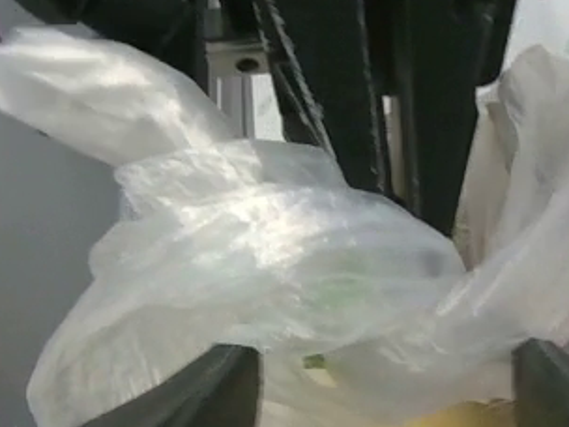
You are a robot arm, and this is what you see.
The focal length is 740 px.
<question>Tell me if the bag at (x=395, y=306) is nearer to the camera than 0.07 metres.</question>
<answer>No.</answer>
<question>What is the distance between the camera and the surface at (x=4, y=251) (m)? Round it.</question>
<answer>Depth: 0.59 metres.</answer>
